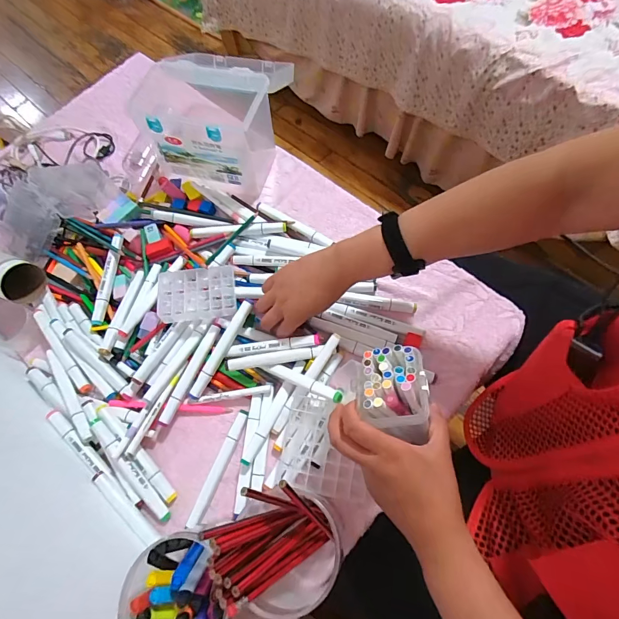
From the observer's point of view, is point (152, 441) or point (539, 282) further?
point (539, 282)

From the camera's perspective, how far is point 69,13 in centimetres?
168.8

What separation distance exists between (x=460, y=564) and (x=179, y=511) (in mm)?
331

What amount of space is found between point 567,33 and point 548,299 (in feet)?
2.19

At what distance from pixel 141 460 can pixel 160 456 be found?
0.99 inches

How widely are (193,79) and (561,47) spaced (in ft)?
2.51

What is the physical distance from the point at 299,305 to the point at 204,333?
159 millimetres

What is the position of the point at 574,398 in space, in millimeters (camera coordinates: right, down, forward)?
(249, 84, 344)

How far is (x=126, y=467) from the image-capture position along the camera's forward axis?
0.46 meters

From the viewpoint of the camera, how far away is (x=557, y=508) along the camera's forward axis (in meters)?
0.34

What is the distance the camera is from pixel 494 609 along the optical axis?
28.6 cm

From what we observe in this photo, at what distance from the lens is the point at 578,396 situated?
0.34m

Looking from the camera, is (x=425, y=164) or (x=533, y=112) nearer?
(x=533, y=112)

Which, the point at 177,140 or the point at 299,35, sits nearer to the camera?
the point at 177,140

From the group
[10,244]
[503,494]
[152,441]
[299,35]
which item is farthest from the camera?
[299,35]

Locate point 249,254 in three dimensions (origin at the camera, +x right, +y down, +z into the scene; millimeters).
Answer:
(-95, -87, 579)

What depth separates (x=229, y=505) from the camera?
460mm

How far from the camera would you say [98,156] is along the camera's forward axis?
70.3cm

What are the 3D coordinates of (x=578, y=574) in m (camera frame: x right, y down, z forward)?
(0.207, 0.205, 0.283)

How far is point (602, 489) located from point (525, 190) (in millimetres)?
262

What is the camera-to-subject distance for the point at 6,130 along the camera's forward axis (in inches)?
46.22

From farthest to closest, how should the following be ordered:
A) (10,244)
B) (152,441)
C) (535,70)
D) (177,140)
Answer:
(535,70)
(10,244)
(177,140)
(152,441)

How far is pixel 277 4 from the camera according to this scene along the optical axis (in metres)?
1.10
